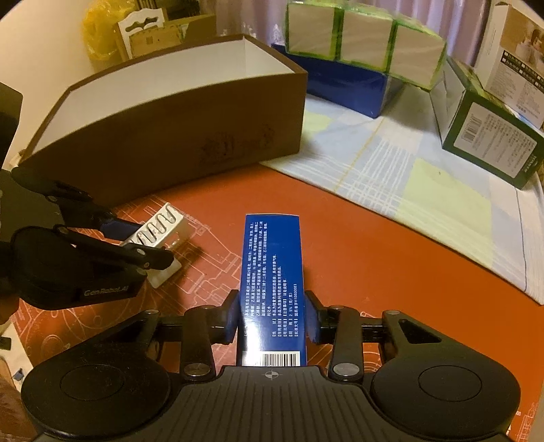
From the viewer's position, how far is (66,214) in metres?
0.141

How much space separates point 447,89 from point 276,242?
47.3 cm

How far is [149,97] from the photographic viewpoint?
382mm

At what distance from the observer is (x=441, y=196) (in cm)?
28.3

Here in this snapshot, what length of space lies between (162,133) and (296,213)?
0.165m

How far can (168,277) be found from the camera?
22.1 cm

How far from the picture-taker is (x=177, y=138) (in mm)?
239

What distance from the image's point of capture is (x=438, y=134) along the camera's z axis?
0.369 meters

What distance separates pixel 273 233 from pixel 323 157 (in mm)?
203

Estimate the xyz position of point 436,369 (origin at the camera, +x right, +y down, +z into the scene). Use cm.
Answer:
(4.3, 3.5, 5.0)

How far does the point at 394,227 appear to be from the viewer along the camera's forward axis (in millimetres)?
260

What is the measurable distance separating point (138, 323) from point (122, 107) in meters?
0.462

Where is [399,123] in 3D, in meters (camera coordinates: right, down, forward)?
(0.224, -0.195, 0.375)

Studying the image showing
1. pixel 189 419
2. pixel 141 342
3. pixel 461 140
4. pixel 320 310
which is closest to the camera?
pixel 189 419

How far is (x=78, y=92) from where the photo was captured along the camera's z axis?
0.300m

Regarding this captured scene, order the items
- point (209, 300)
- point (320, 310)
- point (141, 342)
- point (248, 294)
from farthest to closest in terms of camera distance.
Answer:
point (209, 300) > point (248, 294) > point (320, 310) > point (141, 342)

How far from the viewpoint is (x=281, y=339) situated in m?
0.116

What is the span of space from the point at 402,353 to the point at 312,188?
9.76 inches

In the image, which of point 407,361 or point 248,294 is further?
point 248,294

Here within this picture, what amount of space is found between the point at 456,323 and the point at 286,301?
197 mm

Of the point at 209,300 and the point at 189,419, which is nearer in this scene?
the point at 189,419

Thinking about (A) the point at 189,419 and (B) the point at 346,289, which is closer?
(A) the point at 189,419

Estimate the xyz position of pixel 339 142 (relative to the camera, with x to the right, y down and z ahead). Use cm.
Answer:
(9.7, -13.2, 33.6)
